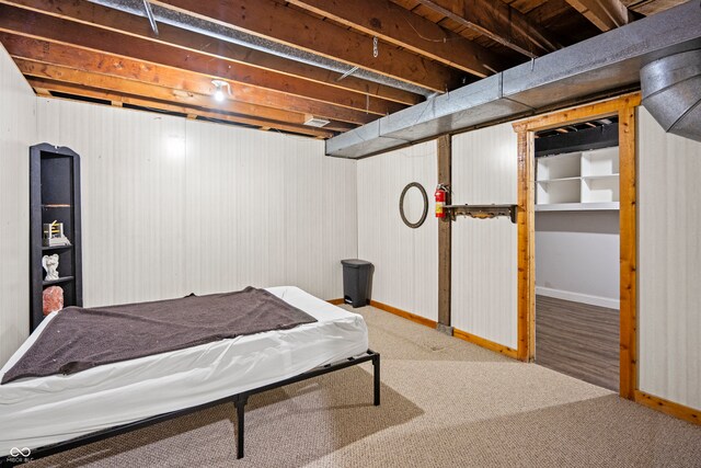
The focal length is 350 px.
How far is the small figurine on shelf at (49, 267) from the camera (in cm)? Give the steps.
Edge pixels: (50, 254), (51, 280)
Physical span ≈ 24.6 cm
Span in pixels = √((51 - 50)² + (280 - 254)²) = 26 px
Distance from the camera = focal length × physical span / span in pixels = 350 × 24.6 / 26 = 331.2 cm
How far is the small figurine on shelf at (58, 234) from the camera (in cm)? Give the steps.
Edge pixels: (43, 241), (70, 241)
Physical span ≈ 25.4 cm
Span in pixels = 70 - 43 = 27 px
Distance from the camera = focal length × physical span / span in pixels = 350 × 25.4 / 27 = 329.3 cm
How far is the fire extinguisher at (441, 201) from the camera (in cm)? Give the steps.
Edge pixels: (441, 184), (439, 218)
Physical span ≈ 39.8 cm
Span in pixels = √((441 - 439)² + (218 - 184)²) = 34 px
Distance from the camera = focal length × physical span / span in pixels = 350 × 39.8 / 34 = 409.7 cm
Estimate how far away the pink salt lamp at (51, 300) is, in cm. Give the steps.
Edge pixels: (52, 285), (52, 312)
Physical span ≈ 25.6 cm
Span in pixels = 312 - 285 = 27 px
Distance from the camera = focal length × physical span / span in pixels = 350 × 25.6 / 27 = 331.9 cm
